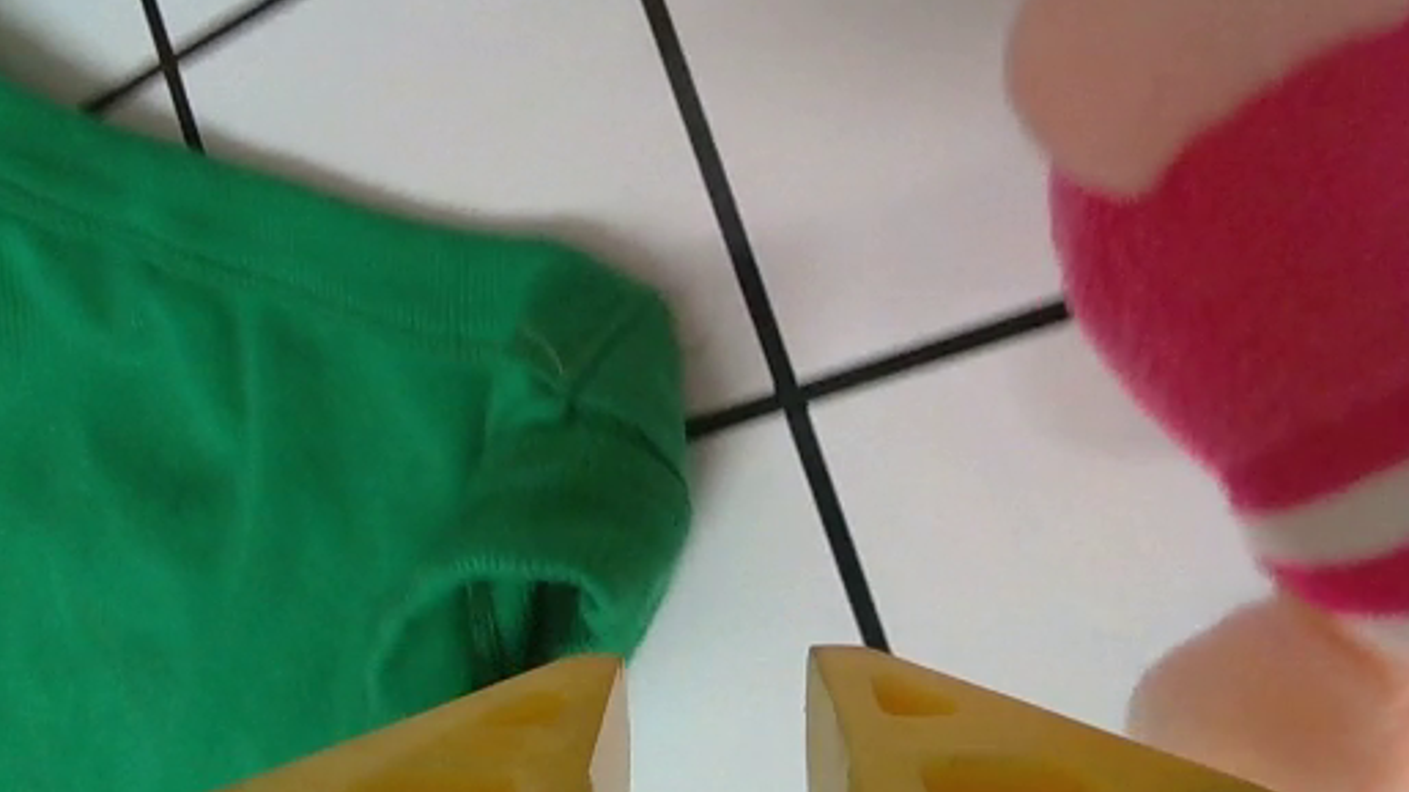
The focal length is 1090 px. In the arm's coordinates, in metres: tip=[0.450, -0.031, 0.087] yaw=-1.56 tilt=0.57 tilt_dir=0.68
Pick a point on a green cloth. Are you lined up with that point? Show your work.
Green cloth: pixel (217, 467)
Spot straight below the gripper: (902, 516)
Error right in the picture ≈ -0.135 m
Error up in the picture ≈ 0.002 m
Picture right, in the arm's axes = (cos(yaw), sin(yaw)) = (cos(-1.56), sin(-1.56)) = (0.011, -1.000)
Picture up, in the arm's axes = (-sin(yaw), cos(yaw)) = (1.000, 0.011)
Move = error right · picture right + error up · picture up = -0.135 · (0.011, -1.000) + 0.002 · (1.000, 0.011) = (0.001, 0.135) m
Target = tip + move = (0.450, -0.031) + (0.001, 0.135) = (0.451, 0.104) m
Distance to move = √(0.001² + 0.135²) = 0.135 m
Lined up (within 0.02 m)? 0.135 ≥ 0.02, so no
